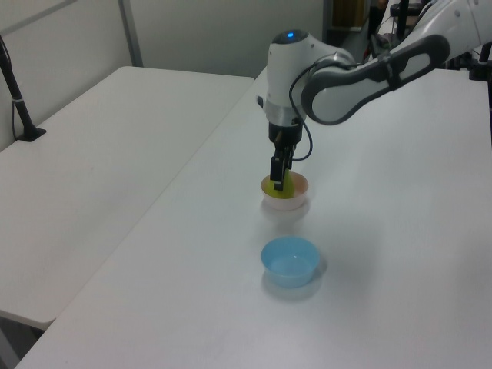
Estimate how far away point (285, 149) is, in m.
1.020
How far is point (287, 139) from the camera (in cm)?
99.9
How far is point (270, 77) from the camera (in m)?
0.923
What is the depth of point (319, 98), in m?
0.825
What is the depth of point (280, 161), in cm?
100.1
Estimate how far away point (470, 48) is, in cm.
80.3
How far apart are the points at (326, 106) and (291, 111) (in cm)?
13.1
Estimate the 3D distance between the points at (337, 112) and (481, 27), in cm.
26.7
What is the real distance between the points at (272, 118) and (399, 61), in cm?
28.4
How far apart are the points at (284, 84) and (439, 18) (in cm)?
29.0
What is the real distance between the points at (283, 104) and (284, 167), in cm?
16.0
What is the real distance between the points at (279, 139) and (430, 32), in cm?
36.1
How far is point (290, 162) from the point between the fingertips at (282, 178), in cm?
4.6
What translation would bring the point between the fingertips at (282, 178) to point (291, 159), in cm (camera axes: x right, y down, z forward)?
2.3, -4.6, 0.7
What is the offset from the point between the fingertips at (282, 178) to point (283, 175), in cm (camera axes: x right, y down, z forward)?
-0.4, -0.6, -7.0
